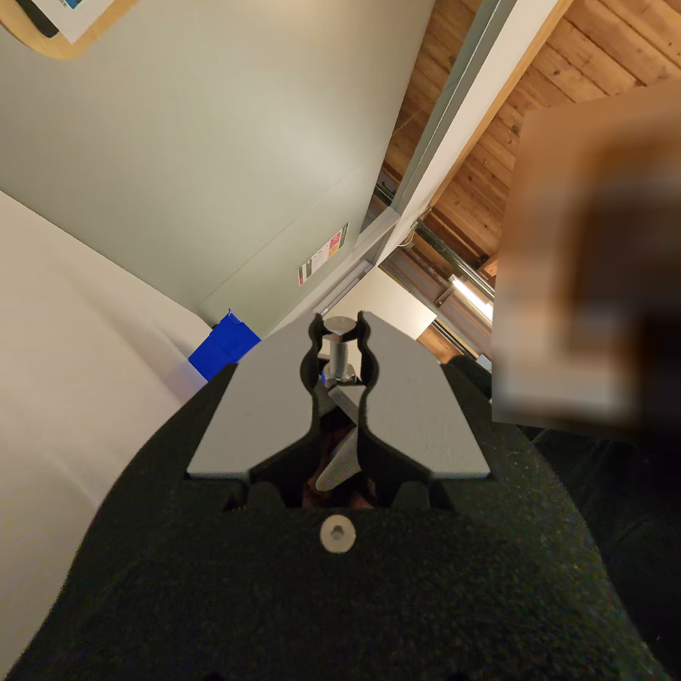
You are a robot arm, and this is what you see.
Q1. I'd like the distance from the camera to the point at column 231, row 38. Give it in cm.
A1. 48.4 centimeters

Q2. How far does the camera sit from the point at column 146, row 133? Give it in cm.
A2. 49.2 centimeters

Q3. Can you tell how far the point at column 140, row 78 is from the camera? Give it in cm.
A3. 42.9 centimeters

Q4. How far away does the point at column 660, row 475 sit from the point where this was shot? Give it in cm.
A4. 21.0 centimeters

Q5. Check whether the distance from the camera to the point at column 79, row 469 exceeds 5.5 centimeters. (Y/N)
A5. Y

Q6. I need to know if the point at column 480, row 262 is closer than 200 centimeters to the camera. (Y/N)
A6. N

